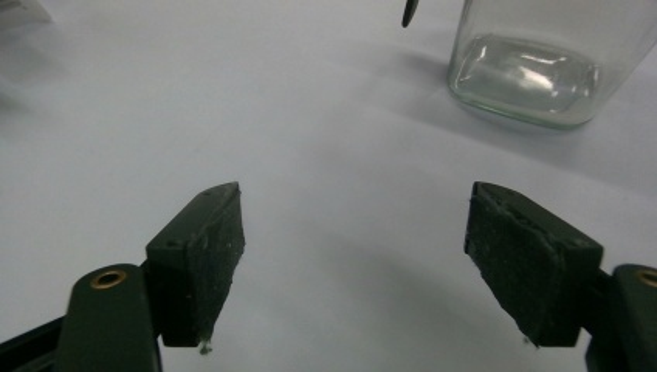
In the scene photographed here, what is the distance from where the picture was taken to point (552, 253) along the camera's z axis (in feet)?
0.21

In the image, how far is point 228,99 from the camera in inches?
7.65

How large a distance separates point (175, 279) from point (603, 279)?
0.08 metres

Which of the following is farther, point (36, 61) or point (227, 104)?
point (36, 61)

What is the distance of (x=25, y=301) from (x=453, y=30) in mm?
262

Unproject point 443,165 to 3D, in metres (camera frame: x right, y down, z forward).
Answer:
(0.054, -0.010, 0.157)

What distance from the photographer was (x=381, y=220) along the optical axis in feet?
0.47

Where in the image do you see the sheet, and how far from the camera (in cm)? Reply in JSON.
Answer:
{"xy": [233, 99], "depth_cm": 19.4}

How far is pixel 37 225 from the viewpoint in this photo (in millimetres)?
158

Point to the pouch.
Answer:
(24, 8)

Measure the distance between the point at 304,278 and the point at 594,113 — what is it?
0.16 m

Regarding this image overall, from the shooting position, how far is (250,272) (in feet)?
0.45

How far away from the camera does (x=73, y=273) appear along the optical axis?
143mm

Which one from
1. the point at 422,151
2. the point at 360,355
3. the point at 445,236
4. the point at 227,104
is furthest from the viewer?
the point at 227,104

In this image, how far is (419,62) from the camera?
7.79 inches

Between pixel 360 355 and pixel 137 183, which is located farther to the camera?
pixel 137 183

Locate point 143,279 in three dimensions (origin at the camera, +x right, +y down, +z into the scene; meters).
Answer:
(-0.034, 0.017, 0.062)

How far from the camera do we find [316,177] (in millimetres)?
159

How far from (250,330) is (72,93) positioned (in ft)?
0.63
